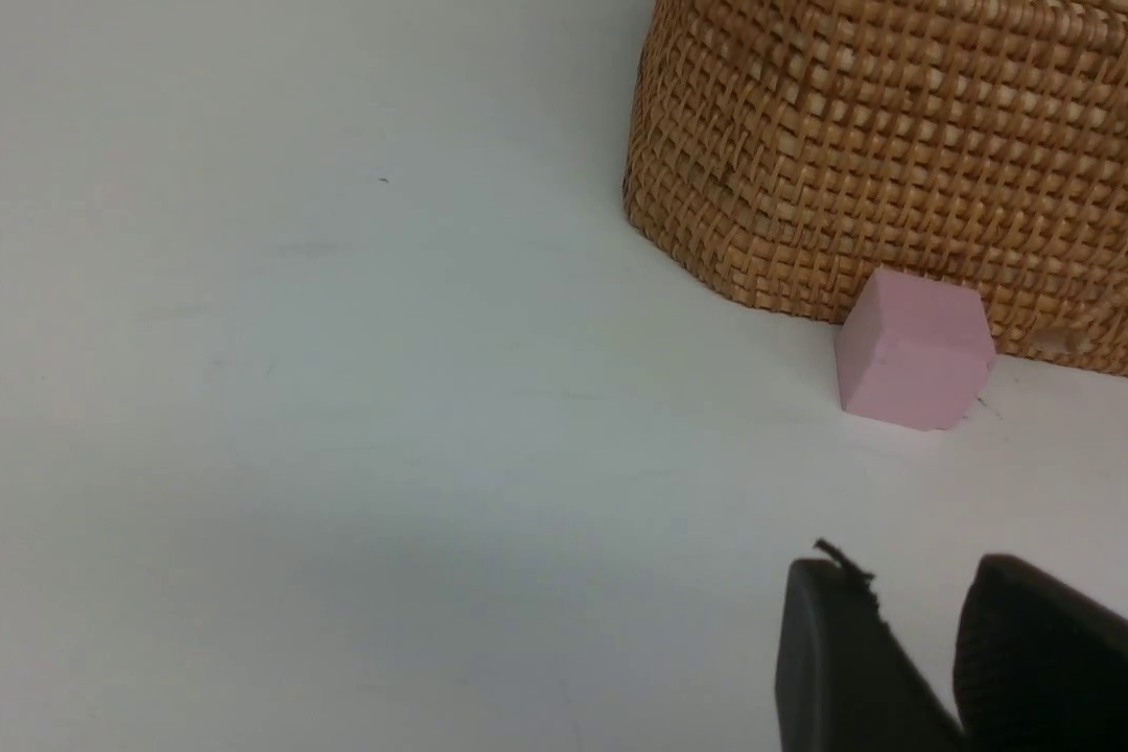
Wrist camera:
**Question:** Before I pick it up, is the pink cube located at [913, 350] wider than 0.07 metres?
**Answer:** nope

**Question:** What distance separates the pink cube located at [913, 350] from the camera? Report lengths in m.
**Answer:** about 0.288 metres

